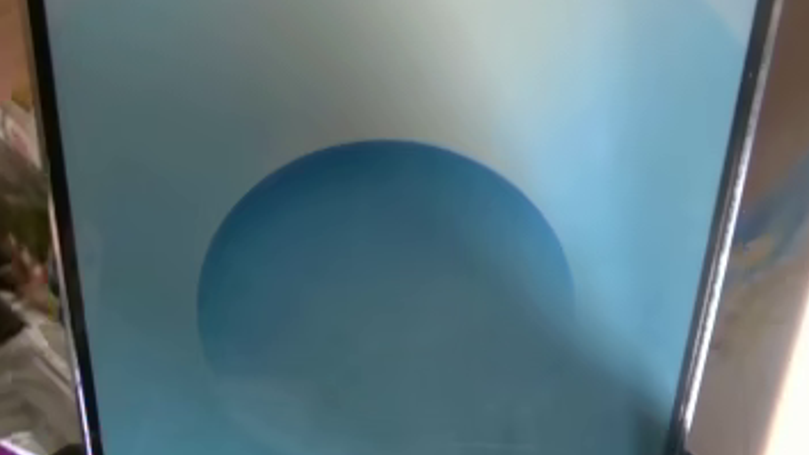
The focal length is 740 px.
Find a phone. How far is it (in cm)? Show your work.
Position in the image: (401, 60)
Edges: (58, 241), (725, 241)
Apparent span = 725 - 58 = 667 px
Real span ≈ 7.0 cm
Distance from the camera = focal length × real span / apparent span = 740 × 7.0 / 667 = 7.8 cm
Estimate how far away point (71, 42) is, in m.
0.071
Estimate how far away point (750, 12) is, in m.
0.069
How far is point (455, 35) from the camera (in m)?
0.071
